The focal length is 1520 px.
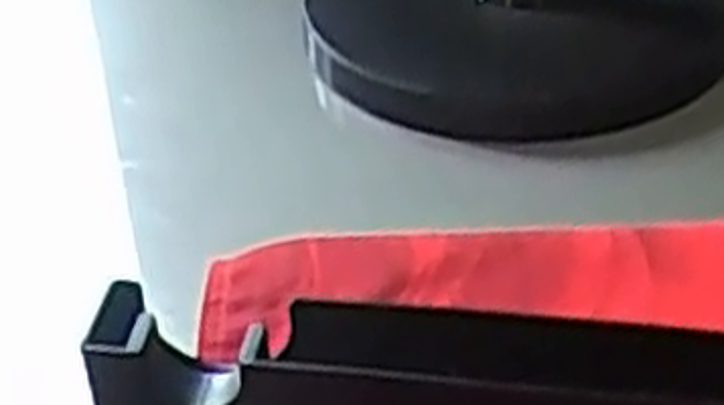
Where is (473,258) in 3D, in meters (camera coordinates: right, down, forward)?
(0.029, 0.014, 0.389)

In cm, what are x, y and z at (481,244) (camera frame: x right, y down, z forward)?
(3.1, 1.1, 39.1)

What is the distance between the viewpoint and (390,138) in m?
1.315

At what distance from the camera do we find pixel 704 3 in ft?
4.875

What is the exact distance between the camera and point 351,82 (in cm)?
137.0

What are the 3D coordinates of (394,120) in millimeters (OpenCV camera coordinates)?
(28, -71, 1332)

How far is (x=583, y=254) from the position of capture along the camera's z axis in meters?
0.390

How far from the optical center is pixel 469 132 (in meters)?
1.334

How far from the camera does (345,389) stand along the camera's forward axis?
31.6 centimetres

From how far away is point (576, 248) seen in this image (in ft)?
1.283

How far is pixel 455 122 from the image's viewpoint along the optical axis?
131.3 cm

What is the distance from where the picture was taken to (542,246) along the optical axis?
39.2cm
